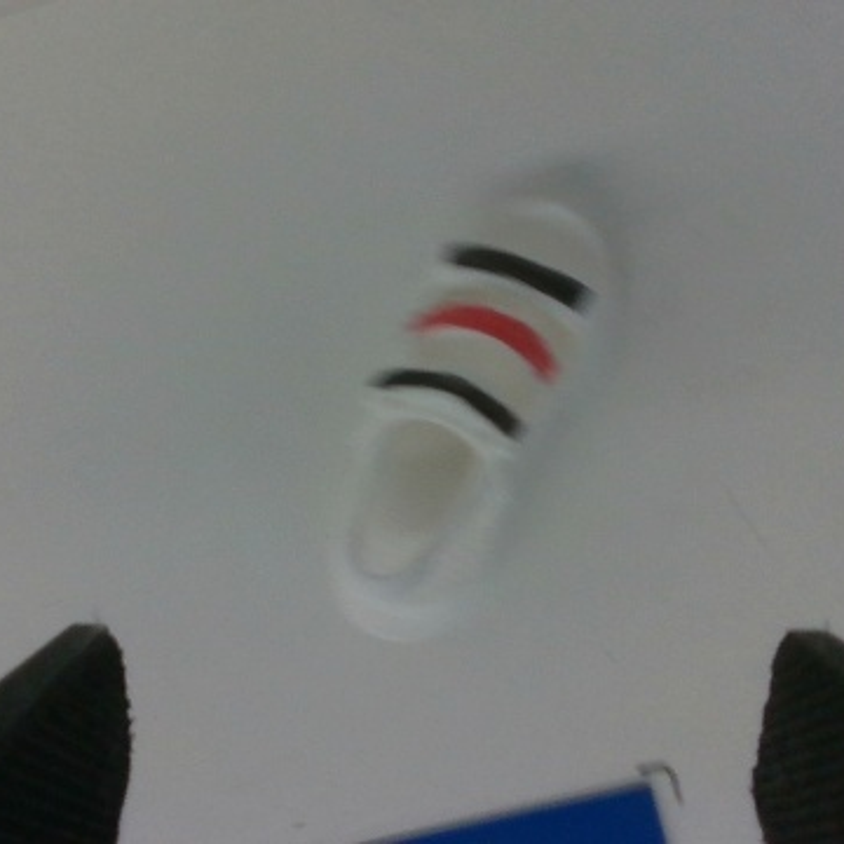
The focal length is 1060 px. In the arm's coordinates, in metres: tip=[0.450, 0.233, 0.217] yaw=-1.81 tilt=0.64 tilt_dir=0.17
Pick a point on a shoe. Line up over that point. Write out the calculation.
Shoe: at (458, 451)
Where the gripper would land: (595, 684)
Error right in the image ~ -0.033 m
Error up in the image ~ 0.062 m
Image right, in the arm's axes = (cos(yaw), sin(yaw)) = (cos(-1.81), sin(-1.81)) = (-0.237, -0.972)
Image up, in the arm's axes = (-sin(yaw), cos(yaw)) = (0.972, -0.237)
Move = error right * image right + error up * image up = -0.033 * (-0.237, -0.972) + 0.062 * (0.972, -0.237) = (0.068, 0.017) m
Target = tip + move = (0.450, 0.233) + (0.068, 0.017) = (0.518, 0.250) m
Distance to move = sqrt(0.068**2 + 0.017**2) = 0.070 m
Lined up before moving (within 0.02 m)? 0.070 >= 0.02, so no
